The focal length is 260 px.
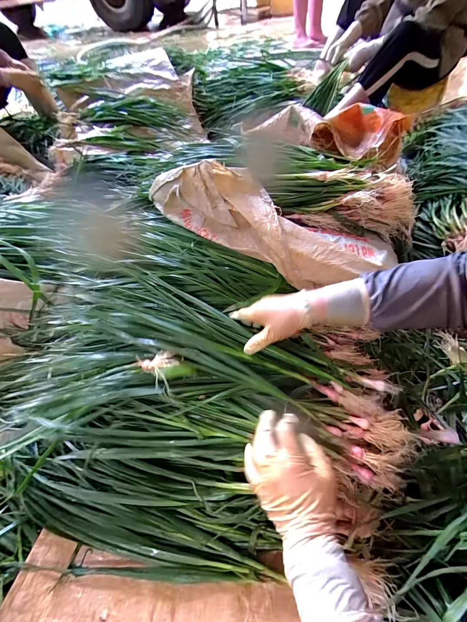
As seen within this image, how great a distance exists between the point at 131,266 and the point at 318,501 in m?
0.441

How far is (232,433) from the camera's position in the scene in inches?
14.70

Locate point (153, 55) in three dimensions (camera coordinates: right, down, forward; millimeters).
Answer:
(-414, -1366, 1471)

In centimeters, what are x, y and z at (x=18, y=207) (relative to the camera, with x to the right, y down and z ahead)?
(-61.1, -29.5, 80.8)

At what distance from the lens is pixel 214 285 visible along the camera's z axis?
18.06 inches

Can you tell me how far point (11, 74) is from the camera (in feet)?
4.245

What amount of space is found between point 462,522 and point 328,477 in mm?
206

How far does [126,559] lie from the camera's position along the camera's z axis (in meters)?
0.430

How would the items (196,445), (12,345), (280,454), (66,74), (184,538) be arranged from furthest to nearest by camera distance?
1. (66,74)
2. (12,345)
3. (184,538)
4. (196,445)
5. (280,454)

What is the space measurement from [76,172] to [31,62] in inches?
36.70

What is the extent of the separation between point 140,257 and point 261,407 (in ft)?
1.116

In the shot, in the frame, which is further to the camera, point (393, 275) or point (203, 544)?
point (203, 544)

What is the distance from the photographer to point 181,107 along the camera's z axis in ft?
4.614

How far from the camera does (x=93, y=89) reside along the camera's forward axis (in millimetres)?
1459

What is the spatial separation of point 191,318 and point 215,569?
393mm

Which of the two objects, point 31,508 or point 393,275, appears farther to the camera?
point 31,508

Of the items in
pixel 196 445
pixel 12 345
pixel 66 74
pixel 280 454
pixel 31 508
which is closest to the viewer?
pixel 280 454

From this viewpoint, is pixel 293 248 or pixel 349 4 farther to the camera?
pixel 349 4

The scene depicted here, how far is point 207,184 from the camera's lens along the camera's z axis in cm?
42.7

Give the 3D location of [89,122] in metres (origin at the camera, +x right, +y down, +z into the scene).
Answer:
(-0.699, -0.924, 1.368)

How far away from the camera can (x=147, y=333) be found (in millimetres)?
435

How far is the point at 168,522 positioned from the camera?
0.431 metres

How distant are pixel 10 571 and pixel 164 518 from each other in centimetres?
24.0
